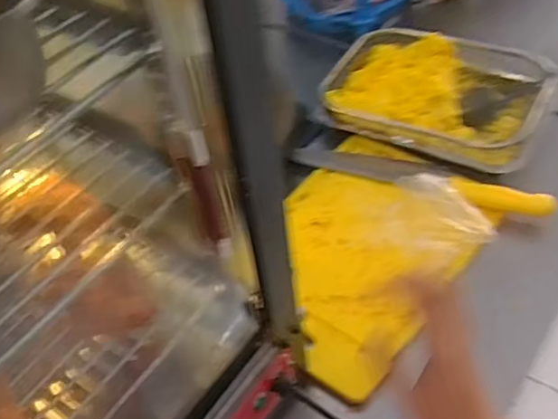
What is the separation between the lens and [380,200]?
2.453 ft

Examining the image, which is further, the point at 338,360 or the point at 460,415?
the point at 338,360

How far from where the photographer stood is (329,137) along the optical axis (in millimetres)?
878

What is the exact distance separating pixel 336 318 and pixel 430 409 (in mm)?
241

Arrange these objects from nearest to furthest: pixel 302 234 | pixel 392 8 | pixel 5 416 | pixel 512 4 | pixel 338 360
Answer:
1. pixel 5 416
2. pixel 338 360
3. pixel 302 234
4. pixel 392 8
5. pixel 512 4

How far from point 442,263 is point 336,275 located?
127 mm

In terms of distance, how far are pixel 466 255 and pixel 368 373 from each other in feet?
0.618

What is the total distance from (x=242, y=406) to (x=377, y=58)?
0.597 meters

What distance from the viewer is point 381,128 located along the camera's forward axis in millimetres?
823

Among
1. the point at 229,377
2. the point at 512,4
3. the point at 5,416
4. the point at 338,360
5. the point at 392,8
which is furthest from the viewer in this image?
the point at 512,4

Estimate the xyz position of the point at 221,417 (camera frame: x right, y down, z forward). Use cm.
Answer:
(-4.9, 17.7, 48.3)

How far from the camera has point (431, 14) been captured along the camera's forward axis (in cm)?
118.4

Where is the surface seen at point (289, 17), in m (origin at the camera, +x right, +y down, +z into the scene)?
(0.020, -0.330, 1.068)

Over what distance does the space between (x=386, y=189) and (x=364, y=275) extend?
0.390ft

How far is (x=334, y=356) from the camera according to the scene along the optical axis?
2.091 feet

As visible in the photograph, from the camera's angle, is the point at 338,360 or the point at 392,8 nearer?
the point at 338,360

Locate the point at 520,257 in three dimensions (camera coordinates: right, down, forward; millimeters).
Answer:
(331, 68, 794)

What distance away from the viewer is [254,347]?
50.7 cm

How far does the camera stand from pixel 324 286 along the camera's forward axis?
2.324ft

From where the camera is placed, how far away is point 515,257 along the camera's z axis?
0.799m

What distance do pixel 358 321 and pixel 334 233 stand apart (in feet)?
0.409

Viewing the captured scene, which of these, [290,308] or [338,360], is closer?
[290,308]

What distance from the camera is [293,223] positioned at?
0.769 meters
